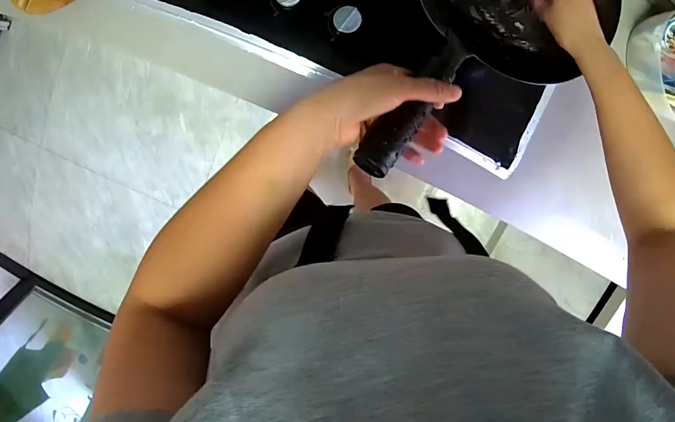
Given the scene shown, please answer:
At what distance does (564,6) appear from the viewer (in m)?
0.339

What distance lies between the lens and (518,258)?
1177mm

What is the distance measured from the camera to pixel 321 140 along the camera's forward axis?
32.3cm

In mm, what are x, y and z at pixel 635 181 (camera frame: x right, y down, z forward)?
(280, -32, 285)

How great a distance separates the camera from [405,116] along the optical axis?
1.160ft

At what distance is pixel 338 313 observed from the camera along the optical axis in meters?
0.212

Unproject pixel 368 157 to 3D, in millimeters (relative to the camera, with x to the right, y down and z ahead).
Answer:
(28, -49, 352)

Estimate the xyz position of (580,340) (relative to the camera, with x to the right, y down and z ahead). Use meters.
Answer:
(0.143, 0.076, 0.186)

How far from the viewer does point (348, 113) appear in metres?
0.322

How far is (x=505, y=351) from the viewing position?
18.7 cm

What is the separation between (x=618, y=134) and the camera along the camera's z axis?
30.0 centimetres

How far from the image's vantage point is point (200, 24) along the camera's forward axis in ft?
1.649
